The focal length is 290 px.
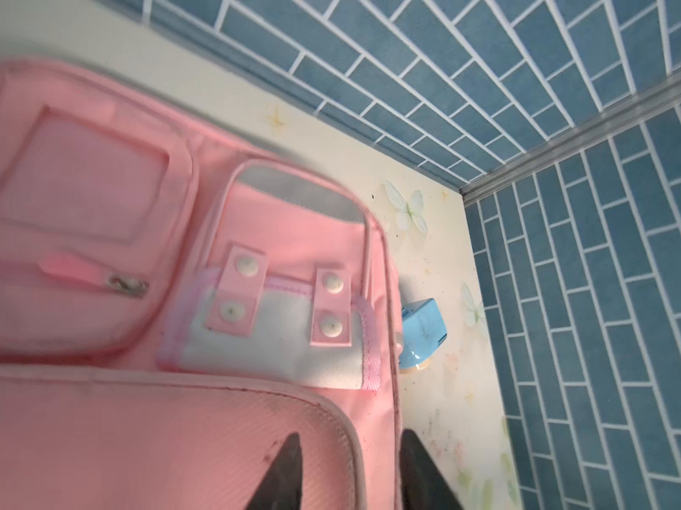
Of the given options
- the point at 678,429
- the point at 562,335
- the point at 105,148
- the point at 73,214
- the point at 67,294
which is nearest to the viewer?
the point at 67,294

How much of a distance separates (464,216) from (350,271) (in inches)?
18.55

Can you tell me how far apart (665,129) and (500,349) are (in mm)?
443

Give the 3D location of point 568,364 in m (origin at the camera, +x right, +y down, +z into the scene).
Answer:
(0.427, 0.191, 0.506)

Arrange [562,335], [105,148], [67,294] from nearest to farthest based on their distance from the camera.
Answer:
[67,294] → [105,148] → [562,335]

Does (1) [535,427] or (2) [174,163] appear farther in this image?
(1) [535,427]

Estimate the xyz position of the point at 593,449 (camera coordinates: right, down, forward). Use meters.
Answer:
(0.444, 0.316, 0.460)

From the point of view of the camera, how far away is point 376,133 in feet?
1.672

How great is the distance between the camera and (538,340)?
549 mm

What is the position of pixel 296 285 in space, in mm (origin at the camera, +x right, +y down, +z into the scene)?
(-35, 25, 234)

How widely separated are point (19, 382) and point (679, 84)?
796 mm

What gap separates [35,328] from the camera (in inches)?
6.26

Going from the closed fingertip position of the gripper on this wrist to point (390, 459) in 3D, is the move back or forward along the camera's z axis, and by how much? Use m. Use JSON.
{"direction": "forward", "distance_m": 0.106}

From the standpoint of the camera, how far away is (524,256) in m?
0.594

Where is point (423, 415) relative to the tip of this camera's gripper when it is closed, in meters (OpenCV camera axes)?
(0.115, 0.155, 0.294)

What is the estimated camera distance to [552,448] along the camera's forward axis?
19.84 inches

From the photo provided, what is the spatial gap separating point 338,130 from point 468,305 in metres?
0.382

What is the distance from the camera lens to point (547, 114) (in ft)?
1.647

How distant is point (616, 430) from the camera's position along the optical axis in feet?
1.449

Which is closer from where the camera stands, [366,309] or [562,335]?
[366,309]

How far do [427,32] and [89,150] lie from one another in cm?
36.7

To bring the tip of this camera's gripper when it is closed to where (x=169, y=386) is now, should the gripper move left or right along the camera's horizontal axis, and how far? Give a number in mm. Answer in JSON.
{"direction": "left", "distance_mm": 101}

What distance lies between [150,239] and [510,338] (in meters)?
0.653

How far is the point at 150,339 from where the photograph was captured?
18.3 cm

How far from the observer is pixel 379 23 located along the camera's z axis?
347 mm

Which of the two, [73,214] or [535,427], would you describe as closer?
[73,214]

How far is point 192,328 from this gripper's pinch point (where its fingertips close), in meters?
0.143
